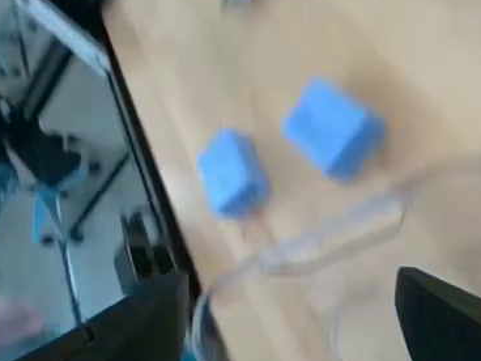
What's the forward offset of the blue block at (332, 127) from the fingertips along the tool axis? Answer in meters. 0.181 m
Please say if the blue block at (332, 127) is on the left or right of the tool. right
